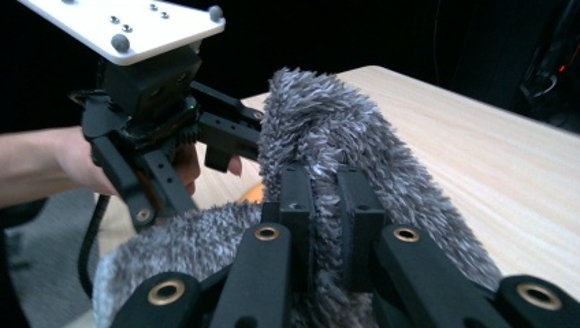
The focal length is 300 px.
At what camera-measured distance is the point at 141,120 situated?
16.5 centimetres

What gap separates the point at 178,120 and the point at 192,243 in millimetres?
109

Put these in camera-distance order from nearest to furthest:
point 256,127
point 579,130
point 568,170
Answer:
point 256,127 → point 568,170 → point 579,130

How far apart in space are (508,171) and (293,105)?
0.37 metres

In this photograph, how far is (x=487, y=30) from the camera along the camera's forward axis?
4.431 feet

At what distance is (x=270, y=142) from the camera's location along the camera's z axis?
0.10 metres

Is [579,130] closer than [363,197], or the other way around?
[363,197]

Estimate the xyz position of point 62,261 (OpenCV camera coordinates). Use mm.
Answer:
(-840, 362, 1090)

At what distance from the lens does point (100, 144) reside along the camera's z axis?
0.15 meters

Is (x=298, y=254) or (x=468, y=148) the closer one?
(x=298, y=254)

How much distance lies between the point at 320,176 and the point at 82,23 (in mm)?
123

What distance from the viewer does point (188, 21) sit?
6.05 inches

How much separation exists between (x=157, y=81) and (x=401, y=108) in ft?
1.47

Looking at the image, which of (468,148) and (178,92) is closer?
(178,92)

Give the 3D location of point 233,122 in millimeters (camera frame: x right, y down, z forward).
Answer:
(-36, -27, 192)

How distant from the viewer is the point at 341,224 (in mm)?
83

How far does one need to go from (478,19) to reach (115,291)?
1.72m

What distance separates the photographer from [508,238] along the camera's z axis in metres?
0.28

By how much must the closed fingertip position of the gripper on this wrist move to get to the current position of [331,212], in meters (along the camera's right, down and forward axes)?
(0.003, 0.007, -0.027)

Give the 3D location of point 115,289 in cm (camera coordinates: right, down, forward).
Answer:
(-4.5, 3.2, 7.6)

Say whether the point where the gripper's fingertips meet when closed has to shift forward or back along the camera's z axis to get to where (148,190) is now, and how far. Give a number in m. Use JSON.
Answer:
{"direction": "forward", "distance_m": 0.050}

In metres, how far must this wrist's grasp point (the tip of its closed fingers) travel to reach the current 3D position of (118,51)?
0.10

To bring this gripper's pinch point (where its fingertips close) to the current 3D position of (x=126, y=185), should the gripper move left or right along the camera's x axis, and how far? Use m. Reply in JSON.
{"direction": "left", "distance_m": 0.089}

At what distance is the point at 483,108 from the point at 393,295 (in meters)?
0.55

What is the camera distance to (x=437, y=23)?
1312 mm

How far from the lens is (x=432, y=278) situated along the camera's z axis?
54 millimetres

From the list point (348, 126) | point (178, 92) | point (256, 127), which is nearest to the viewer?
point (348, 126)
